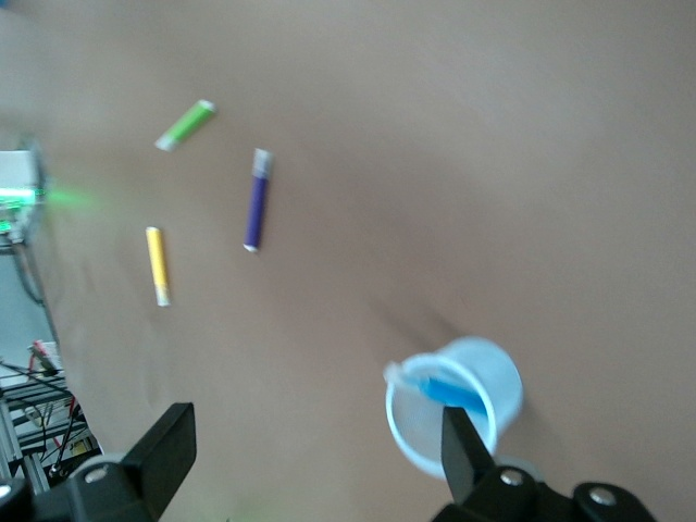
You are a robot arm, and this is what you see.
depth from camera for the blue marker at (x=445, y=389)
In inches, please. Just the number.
13
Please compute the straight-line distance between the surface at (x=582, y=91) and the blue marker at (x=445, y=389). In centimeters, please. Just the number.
27
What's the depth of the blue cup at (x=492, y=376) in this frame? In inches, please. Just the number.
13
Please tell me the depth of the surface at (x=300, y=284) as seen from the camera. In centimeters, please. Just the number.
52
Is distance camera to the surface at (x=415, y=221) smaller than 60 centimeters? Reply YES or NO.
YES
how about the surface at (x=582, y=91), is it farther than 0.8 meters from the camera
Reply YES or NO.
NO
